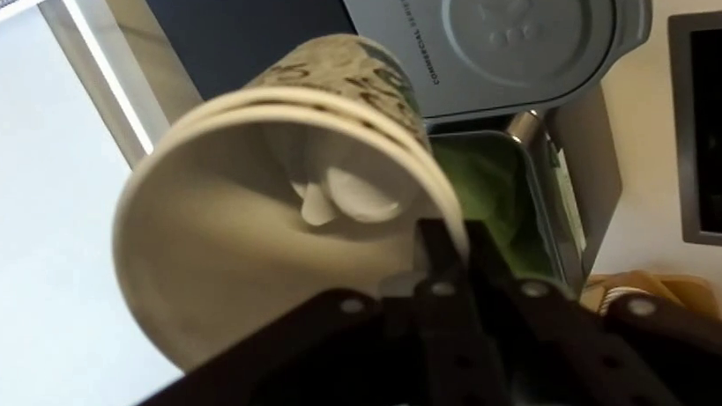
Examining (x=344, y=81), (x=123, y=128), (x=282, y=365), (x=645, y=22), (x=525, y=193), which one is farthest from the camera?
(x=123, y=128)

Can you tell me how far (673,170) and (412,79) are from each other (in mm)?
441

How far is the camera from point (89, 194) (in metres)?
0.92

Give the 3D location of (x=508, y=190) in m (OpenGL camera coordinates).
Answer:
(0.143, 0.012, -0.638)

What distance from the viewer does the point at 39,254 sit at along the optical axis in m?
0.87

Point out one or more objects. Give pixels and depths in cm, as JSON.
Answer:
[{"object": "paper cups", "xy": [261, 240], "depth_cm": 20.7}]

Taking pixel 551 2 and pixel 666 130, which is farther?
pixel 666 130

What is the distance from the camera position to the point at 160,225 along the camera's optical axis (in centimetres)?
18.0

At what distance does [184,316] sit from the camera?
0.612 feet

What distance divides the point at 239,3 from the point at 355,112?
13.46 inches

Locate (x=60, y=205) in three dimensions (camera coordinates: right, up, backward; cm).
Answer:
(-42.0, -0.4, -88.7)

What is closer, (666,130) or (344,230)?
(344,230)

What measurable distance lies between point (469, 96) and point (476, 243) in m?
0.28

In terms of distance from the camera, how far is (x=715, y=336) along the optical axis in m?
0.11

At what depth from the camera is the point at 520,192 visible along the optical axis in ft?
2.07

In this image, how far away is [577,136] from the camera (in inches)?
26.06

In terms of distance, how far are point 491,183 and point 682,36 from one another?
0.23 meters

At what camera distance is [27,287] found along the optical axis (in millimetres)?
862
